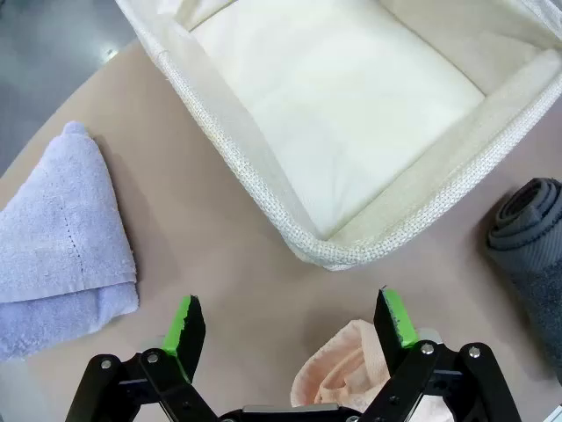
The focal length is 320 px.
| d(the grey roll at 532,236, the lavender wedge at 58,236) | 32.5 cm |
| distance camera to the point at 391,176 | 23.4 cm |
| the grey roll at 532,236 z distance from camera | 16.0 cm |
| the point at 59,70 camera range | 145.9 cm |
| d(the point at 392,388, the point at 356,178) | 18.1 cm |
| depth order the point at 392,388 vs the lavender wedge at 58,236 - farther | the lavender wedge at 58,236 |
